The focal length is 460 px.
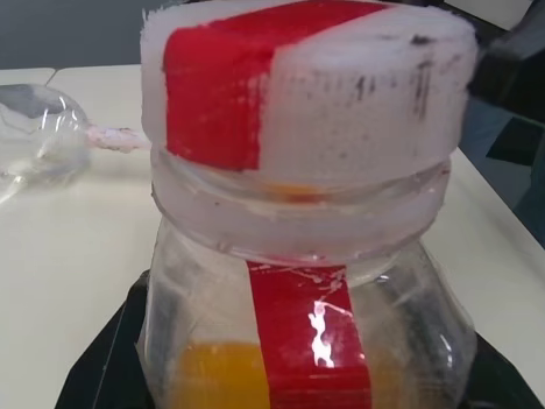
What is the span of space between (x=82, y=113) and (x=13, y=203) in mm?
82

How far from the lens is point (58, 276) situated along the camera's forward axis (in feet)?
0.855

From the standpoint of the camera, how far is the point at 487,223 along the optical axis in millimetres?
315

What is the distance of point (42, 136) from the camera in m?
0.318

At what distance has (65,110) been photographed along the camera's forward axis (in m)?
0.321

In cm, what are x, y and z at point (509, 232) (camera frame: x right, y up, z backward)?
(15.3, -1.9, -30.7)

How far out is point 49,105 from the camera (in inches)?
12.60

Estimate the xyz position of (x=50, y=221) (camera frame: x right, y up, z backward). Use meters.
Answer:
(-0.151, -0.012, -0.302)

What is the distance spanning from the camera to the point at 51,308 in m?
0.240

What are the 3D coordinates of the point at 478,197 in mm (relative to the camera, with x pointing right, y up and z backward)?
(146, 4, -340)

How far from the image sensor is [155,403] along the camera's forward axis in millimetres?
60

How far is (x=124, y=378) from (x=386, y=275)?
38 millimetres

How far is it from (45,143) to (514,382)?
0.330 meters

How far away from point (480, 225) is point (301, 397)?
0.289m

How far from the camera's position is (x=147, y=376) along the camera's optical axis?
61 millimetres

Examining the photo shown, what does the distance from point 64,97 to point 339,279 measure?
32.3cm

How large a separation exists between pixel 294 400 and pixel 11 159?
0.330 m

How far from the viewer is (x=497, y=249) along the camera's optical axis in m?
0.292
